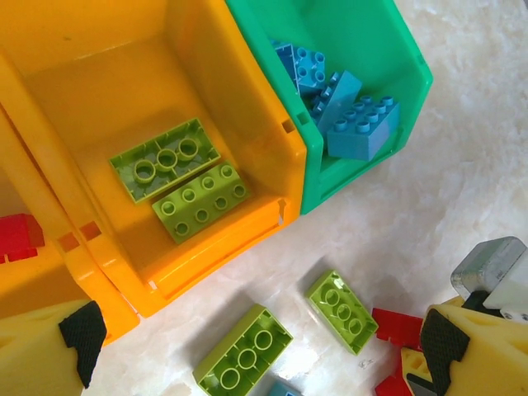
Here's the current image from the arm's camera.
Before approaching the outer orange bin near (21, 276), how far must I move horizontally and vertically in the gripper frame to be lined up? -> 14.3 cm left and 5.2 cm down
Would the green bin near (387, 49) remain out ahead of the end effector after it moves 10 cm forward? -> yes
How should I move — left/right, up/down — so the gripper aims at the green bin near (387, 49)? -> 9.1 cm right and 6.8 cm up
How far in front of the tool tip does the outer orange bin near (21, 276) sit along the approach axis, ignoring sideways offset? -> 8.1 cm
